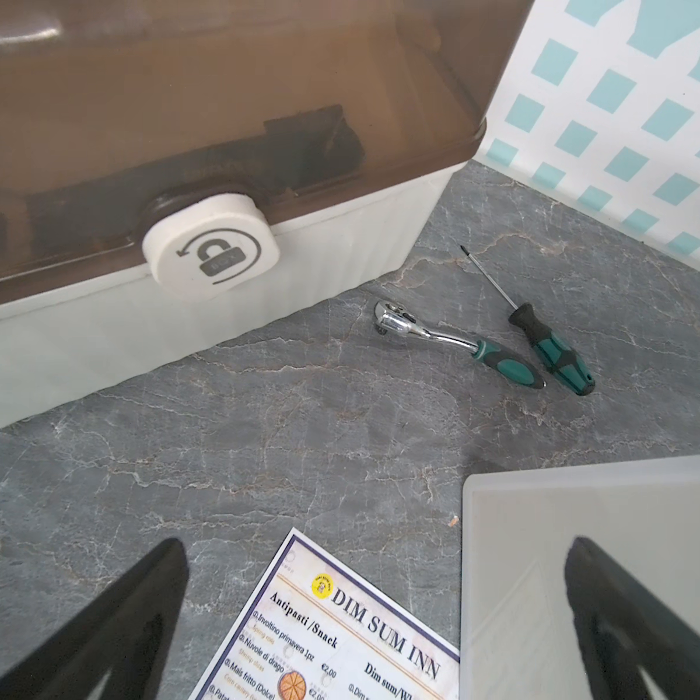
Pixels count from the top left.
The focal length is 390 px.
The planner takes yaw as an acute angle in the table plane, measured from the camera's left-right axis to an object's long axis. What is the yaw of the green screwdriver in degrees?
53
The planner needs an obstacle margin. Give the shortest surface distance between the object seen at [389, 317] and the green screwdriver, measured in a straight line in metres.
0.015
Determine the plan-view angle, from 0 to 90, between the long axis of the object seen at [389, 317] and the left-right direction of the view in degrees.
17
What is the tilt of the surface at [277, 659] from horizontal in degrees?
1
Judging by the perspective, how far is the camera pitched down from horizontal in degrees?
66
